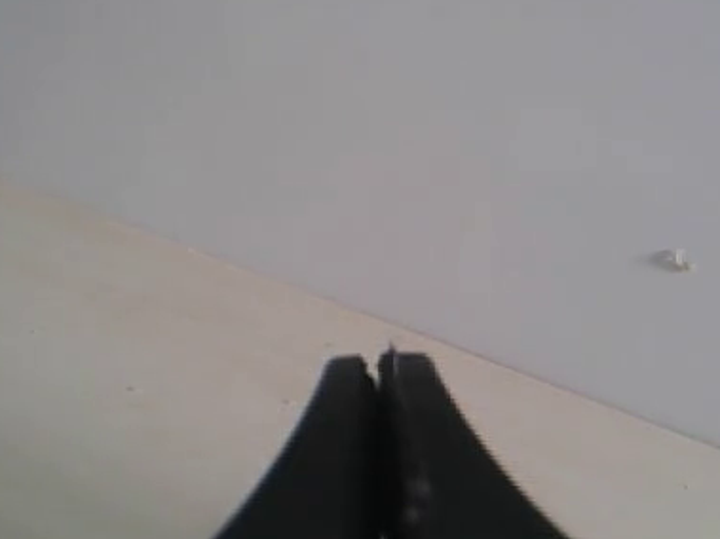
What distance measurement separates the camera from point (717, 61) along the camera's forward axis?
22.03 inches

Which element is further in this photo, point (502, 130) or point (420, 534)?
point (502, 130)

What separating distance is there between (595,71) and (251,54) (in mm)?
228

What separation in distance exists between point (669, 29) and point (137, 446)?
0.389m

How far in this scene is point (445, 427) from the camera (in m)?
0.097

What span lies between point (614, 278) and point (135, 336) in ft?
1.057

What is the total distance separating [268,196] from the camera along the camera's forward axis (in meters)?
0.678

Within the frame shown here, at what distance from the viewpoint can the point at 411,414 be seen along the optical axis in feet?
0.327

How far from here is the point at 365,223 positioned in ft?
2.201

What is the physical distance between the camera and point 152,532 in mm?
454

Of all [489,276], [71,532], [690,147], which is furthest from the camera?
[489,276]

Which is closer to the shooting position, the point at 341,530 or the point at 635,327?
the point at 341,530

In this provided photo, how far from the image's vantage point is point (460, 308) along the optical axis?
2.257 ft

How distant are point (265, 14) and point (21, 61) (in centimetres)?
19.2

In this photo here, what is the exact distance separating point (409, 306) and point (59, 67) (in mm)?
307

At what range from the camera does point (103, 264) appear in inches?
26.29

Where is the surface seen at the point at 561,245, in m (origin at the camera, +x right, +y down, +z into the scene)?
(0.139, -0.017, 0.645)

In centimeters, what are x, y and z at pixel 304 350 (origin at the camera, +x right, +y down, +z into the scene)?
(-3.8, 5.5, 64.9)

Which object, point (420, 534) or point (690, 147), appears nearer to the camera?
point (420, 534)

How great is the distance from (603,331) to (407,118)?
207mm

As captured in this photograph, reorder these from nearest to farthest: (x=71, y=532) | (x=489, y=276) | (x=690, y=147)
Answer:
(x=71, y=532) < (x=690, y=147) < (x=489, y=276)

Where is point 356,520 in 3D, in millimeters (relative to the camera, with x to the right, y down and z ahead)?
(0, 21, 82)

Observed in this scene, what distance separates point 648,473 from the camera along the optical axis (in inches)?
25.47
